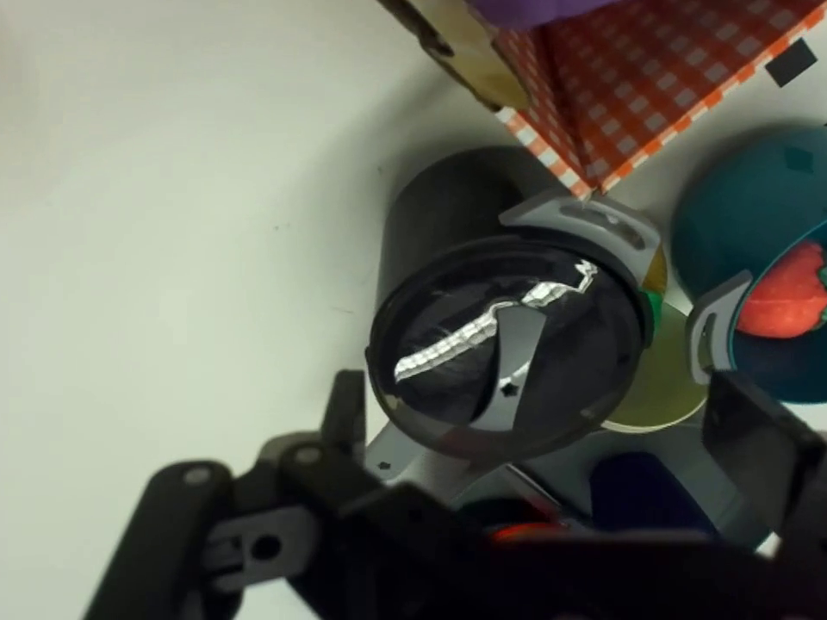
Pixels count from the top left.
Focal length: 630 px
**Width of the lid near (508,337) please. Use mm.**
About 111 mm across.

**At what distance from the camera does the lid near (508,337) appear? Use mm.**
Its depth is about 239 mm.

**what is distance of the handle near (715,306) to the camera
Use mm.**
Somewhere near 262 mm.

